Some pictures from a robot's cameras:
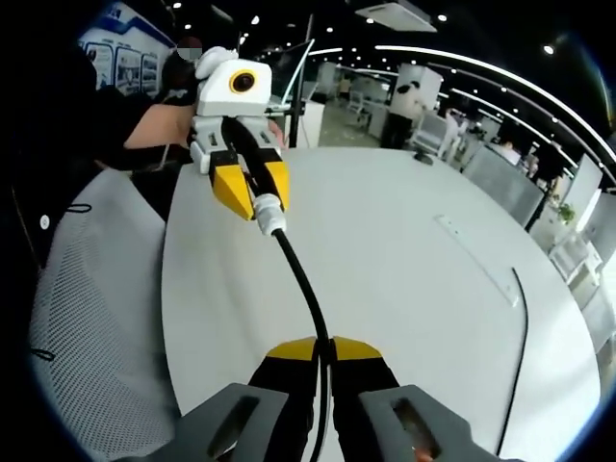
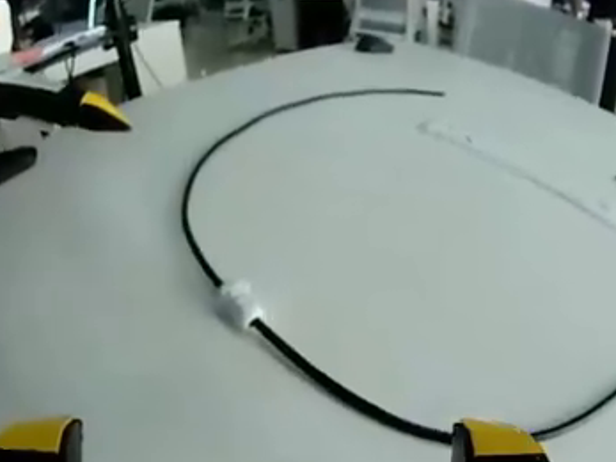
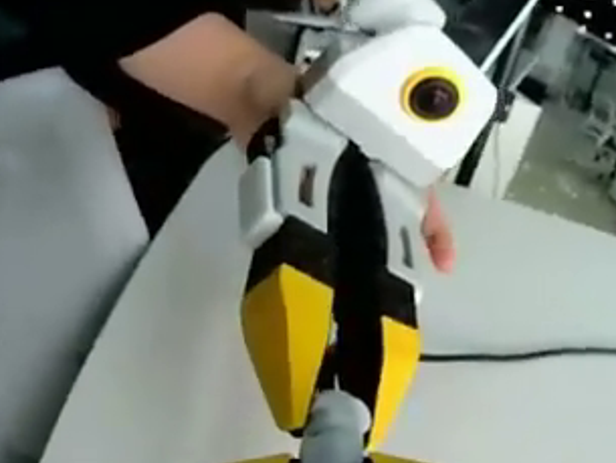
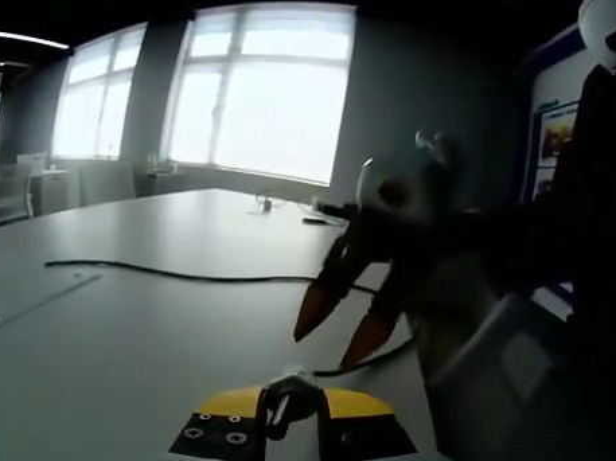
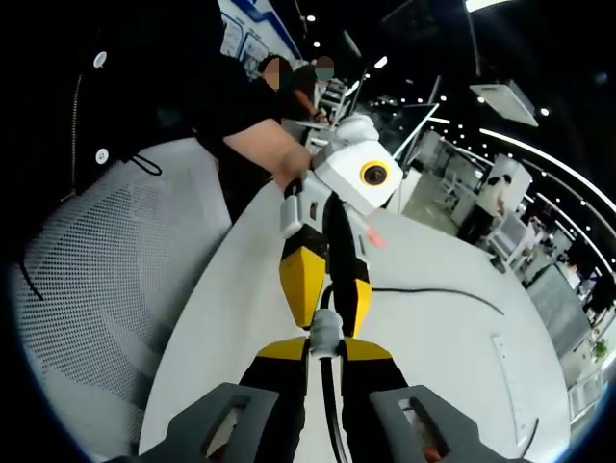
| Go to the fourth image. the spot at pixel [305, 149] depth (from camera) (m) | 2.380 |
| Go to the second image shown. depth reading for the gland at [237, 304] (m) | 0.230 |
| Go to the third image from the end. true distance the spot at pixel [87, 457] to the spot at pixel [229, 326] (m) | 0.143 |
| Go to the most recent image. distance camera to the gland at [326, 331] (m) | 0.106 |
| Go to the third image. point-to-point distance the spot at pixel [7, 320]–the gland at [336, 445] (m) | 0.231 |
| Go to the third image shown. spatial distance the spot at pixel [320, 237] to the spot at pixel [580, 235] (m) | 0.636 |
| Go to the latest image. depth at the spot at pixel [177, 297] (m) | 0.217 |
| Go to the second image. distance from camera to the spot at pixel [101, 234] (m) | 0.302 |
